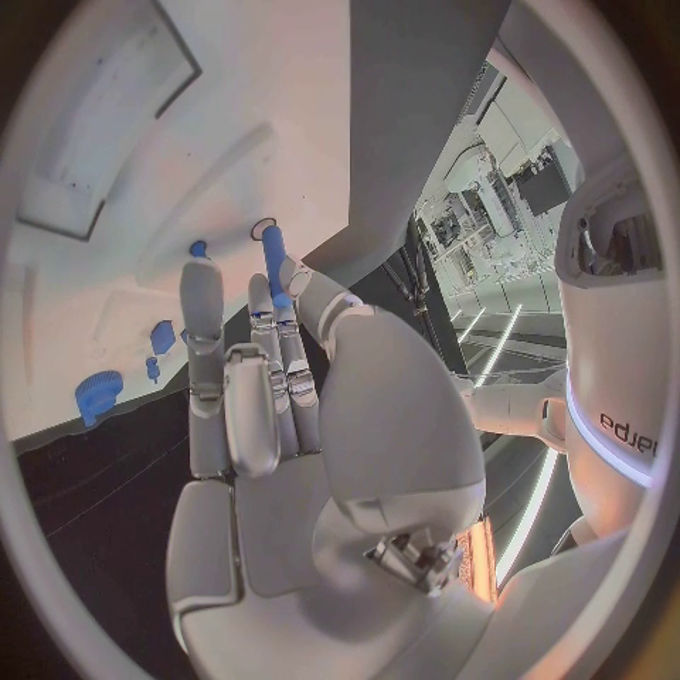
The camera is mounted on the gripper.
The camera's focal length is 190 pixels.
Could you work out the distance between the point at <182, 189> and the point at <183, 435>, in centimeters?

93.3 cm.

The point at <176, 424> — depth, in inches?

25.6 in.

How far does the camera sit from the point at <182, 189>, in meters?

0.064 m.

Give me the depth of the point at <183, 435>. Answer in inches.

26.0 in.

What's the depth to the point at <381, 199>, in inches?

8.5 in.

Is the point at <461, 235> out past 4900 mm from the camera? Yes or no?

No.

